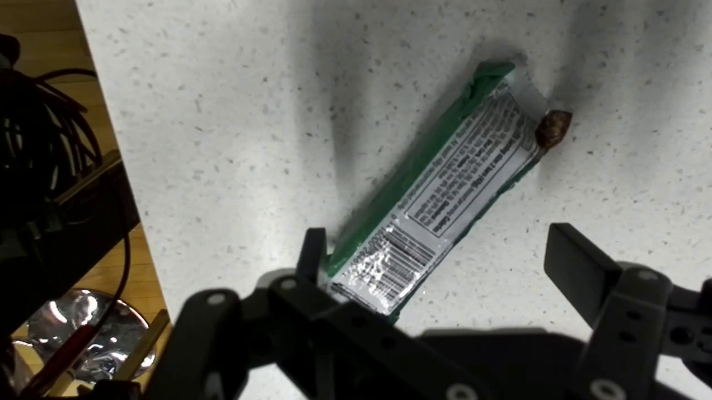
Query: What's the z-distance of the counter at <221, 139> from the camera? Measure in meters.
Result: It's roughly 0.181m from the lens.
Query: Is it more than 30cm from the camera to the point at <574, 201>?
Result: No
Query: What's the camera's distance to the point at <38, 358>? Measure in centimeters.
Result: It's roughly 134.5cm from the lens.
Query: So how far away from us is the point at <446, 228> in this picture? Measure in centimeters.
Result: Approximately 17.1cm.
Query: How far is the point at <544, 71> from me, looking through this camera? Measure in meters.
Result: 0.173m or so.
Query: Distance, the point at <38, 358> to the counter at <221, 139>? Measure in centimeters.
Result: That's roughly 160.9cm.
